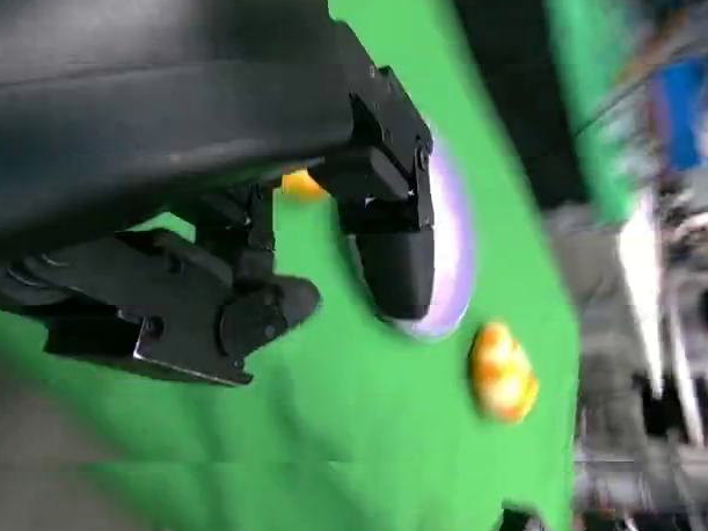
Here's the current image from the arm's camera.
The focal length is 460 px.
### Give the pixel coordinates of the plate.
[454, 249]

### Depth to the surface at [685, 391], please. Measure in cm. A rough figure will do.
226

